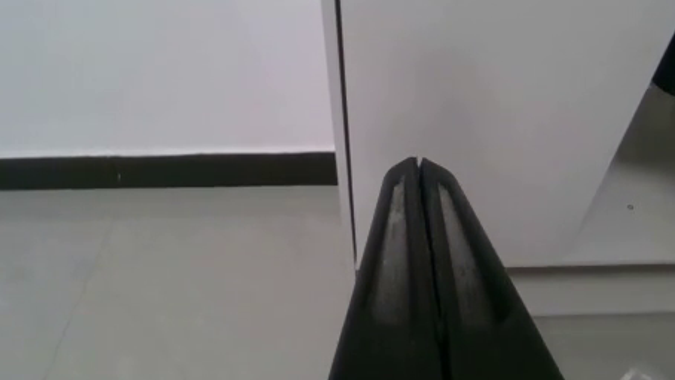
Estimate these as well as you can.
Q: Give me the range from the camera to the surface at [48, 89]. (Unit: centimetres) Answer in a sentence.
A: The surface at [48, 89] appears at a camera distance of 60.9 centimetres.
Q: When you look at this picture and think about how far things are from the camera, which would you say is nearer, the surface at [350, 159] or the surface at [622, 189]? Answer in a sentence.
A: Between the surface at [622, 189] and the surface at [350, 159], the nearer to the camera turns out to be the surface at [350, 159].
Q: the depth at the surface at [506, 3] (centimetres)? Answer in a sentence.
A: From the lens, the surface at [506, 3] is about 27.1 centimetres away.
